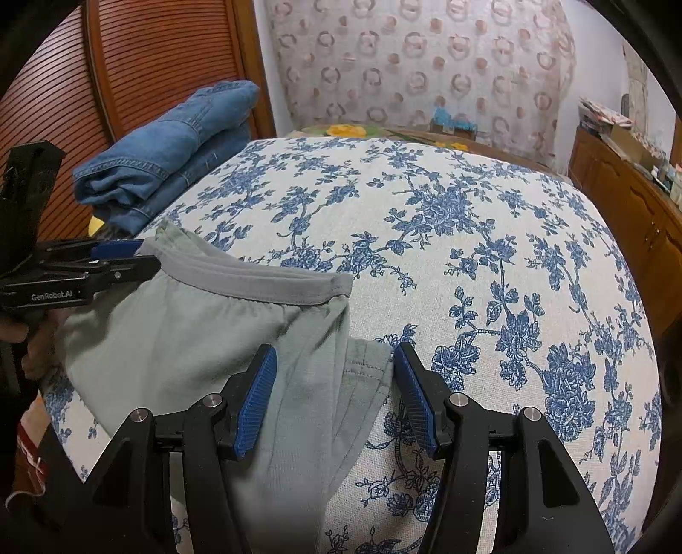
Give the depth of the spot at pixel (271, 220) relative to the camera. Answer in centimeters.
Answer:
It's about 21.4 cm away.
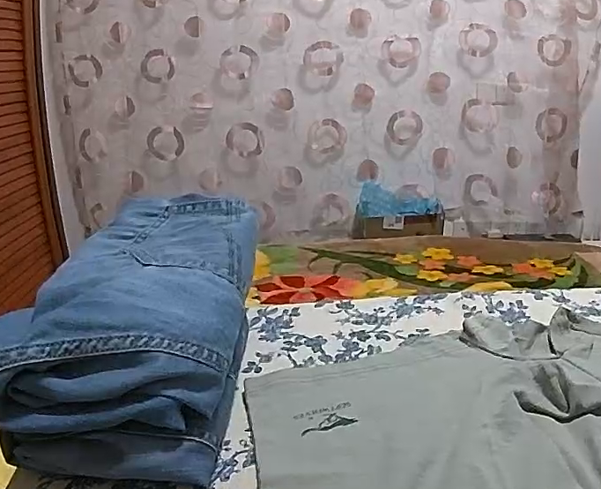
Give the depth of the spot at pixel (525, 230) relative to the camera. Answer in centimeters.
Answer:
It's about 221.0 cm away.
